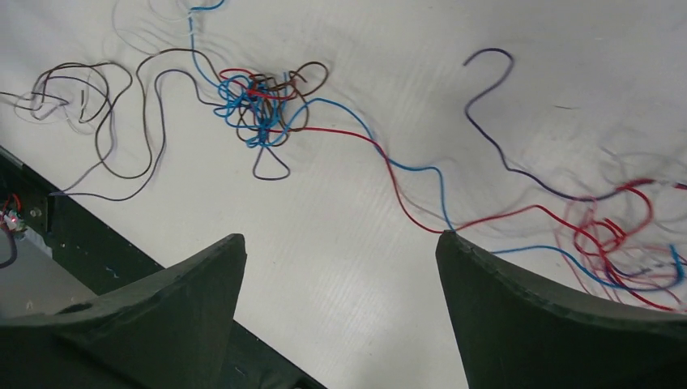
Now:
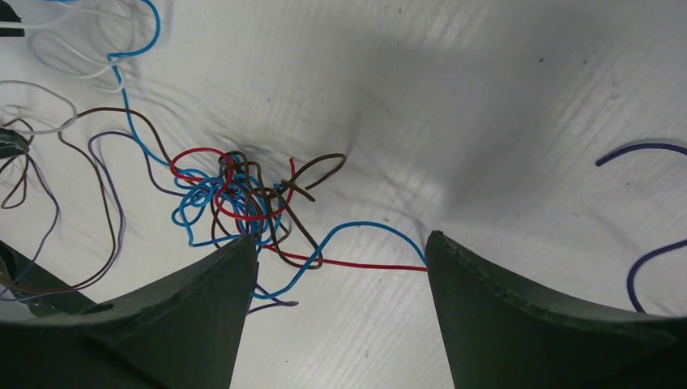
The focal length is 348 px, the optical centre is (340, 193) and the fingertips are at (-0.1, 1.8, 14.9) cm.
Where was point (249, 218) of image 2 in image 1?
[263, 116]
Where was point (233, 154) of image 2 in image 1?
[257, 75]
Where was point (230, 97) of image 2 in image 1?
[260, 41]
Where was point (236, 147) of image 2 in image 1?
[259, 74]
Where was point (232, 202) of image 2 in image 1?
[252, 105]
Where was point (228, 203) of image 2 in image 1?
[249, 110]
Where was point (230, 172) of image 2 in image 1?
[254, 85]
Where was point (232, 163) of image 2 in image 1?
[256, 80]
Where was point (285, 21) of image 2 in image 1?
out of view
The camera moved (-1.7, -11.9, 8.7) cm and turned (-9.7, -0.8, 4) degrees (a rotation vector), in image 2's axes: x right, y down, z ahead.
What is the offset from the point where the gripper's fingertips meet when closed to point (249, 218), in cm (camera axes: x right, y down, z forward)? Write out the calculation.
In image 1: (263, 116)
Lens distortion: small
Without the rotation = (263, 116) rotated by (9.7, 0.8, -4) degrees = (257, 57)
Disparity in y = 57 - 218 = -161 px
Pixels from centre = 57 - 193 = -136 px
Depth = (focal length × move down - pixels from centre × move ahead) / disparity = (348 × (-11.9) - (-136) × 8.7) / (-161) = (-4141.2 - (-1183.2)) / (-161) = -2958 / (-161) = 18.4 cm
Right of the camera = (x - centre x) × depth / focal length = (249 - 340) × 18.4 / 348 = -4.8 cm
Down from the camera = (y - centre y) × depth / focal length = (218 - 193) × 18.4 / 348 = 1.3 cm
From the fingertips = (right, down, depth) - fingertips = (-4.8, 1.3, 18.4) - (-0.1, 1.8, 14.9) = (-4.7, -0.5, 3.5) cm
Would the fingertips close on that exact spot? no
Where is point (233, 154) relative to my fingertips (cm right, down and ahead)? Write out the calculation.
In image 1: (257, 75)
Lens distortion: small
Without the rotation = (257, 75) rotated by (9.7, 0.8, -4) degrees = (245, 12)
Disparity in y = 12 - 154 = -142 px
Pixels from centre = 12 - 193 = -181 px
Depth = (focal length × move down - pixels from centre × move ahead) / disparity = (348 × (-11.9) - (-181) × 8.7) / (-142) = (-4141.2 - (-1574.7)) / (-142) = -2566.5 / (-142) = 18.1 cm
Right of the camera = (x - centre x) × depth / focal length = (233 - 340) × 18.1 / 348 = -5.6 cm
Down from the camera = (y - centre y) × depth / focal length = (154 - 193) × 18.1 / 348 = -2.0 cm
From the fingertips = (right, down, depth) - fingertips = (-5.6, -2.0, 18.1) - (-0.1, 1.8, 14.9) = (-5.5, -3.8, 3.2) cm
Would the fingertips close on that exact spot? no
